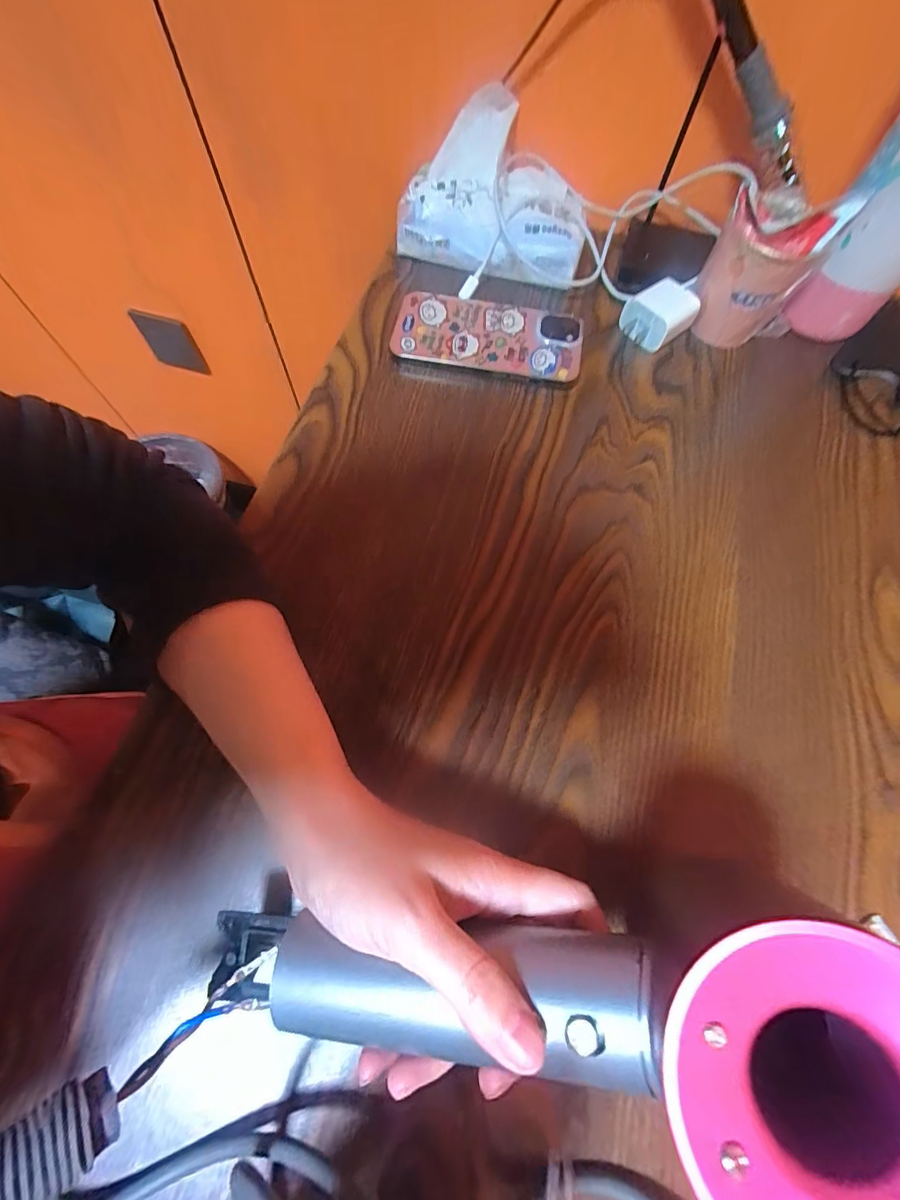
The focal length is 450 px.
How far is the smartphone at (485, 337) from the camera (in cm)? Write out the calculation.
Edge pixels: (394, 324), (581, 351)
Physical size parallel to the image plane ≈ 14.7 cm
Apparent size = √((581 - 394)² + (351 - 324)²) = 189 px
Distance = focal length · physical size / apparent size = 450 · 14.7 / 189 = 35.0 cm
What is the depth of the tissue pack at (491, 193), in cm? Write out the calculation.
Edge pixels: (494, 82), (494, 277)
Physical size parallel to the image plane ≈ 15.7 cm
Apparent size = 277 - 82 = 195 px
Distance = focal length · physical size / apparent size = 450 · 15.7 / 195 = 36.2 cm
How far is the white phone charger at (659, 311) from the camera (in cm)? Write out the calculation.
Edge pixels: (626, 337), (692, 290)
Physical size parallel to the image plane ≈ 6.4 cm
Apparent size = √((692 - 626)² + (337 - 290)²) = 81 px
Distance = focal length · physical size / apparent size = 450 · 6.4 / 81 = 35.6 cm
